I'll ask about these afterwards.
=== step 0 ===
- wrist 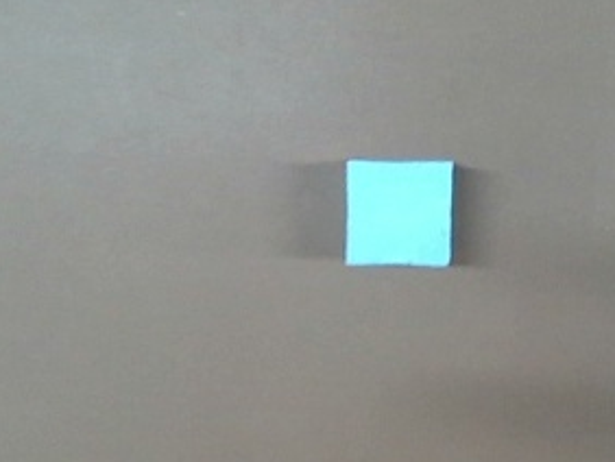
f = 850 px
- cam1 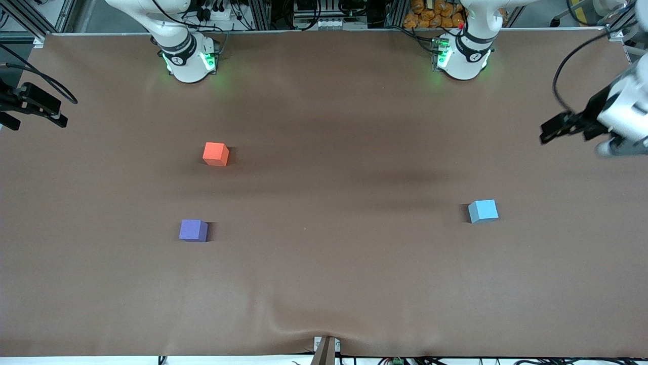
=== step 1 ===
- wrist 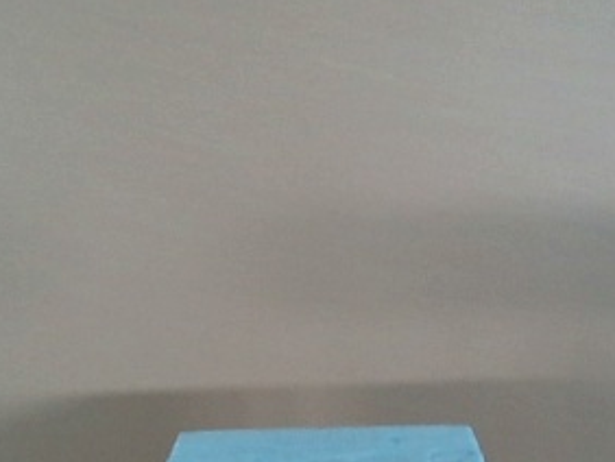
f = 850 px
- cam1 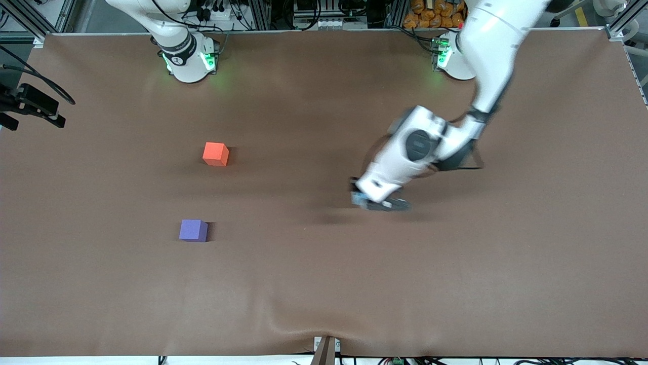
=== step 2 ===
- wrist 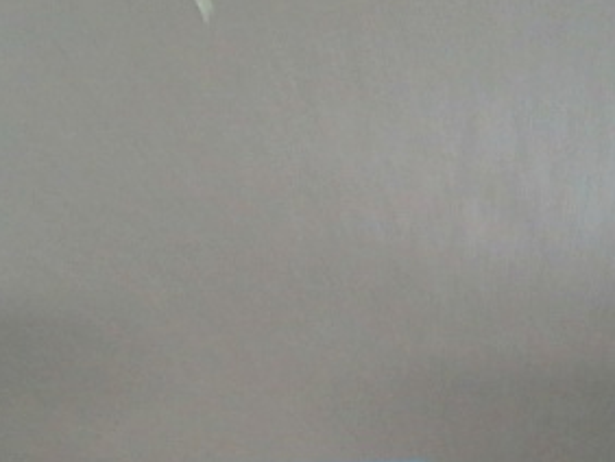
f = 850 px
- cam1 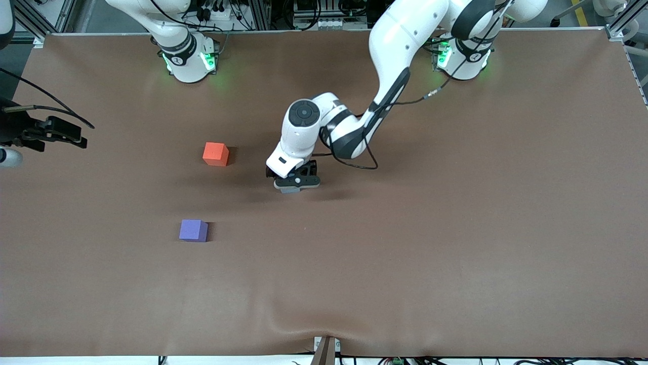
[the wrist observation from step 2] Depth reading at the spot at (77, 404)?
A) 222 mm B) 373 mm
A
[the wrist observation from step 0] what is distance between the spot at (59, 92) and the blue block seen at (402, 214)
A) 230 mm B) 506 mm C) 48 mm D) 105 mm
A
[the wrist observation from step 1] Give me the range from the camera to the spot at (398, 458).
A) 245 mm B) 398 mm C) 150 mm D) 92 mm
C
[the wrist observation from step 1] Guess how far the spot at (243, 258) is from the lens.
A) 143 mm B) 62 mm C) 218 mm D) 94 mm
C
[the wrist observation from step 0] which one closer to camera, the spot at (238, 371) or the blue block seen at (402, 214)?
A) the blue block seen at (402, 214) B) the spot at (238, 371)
A
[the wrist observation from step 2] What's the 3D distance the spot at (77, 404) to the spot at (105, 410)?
7 mm.
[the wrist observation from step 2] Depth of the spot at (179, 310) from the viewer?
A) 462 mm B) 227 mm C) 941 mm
B
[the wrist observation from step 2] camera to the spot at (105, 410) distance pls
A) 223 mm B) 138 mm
A
